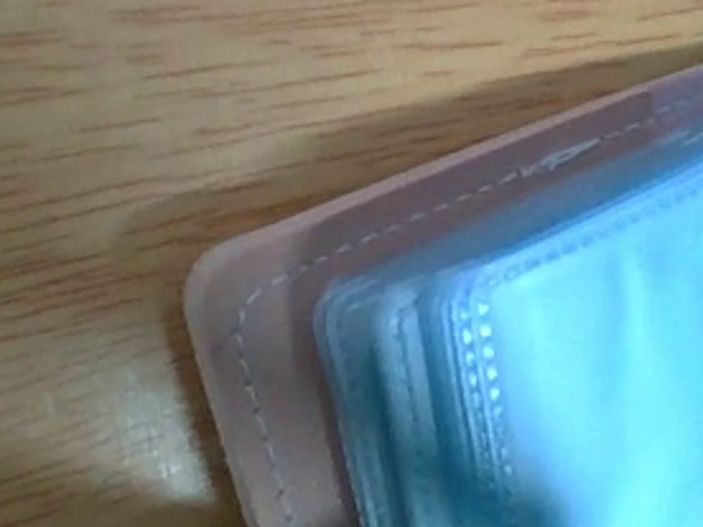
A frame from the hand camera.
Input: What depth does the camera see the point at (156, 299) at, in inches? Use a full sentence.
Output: The point at (156, 299) is at a depth of 3.5 inches.
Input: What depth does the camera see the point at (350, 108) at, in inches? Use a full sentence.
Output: The point at (350, 108) is at a depth of 3.7 inches.
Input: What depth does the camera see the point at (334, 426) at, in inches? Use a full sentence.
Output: The point at (334, 426) is at a depth of 3.7 inches.
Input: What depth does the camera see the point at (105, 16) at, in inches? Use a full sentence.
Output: The point at (105, 16) is at a depth of 3.2 inches.
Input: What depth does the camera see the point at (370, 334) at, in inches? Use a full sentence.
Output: The point at (370, 334) is at a depth of 3.5 inches.
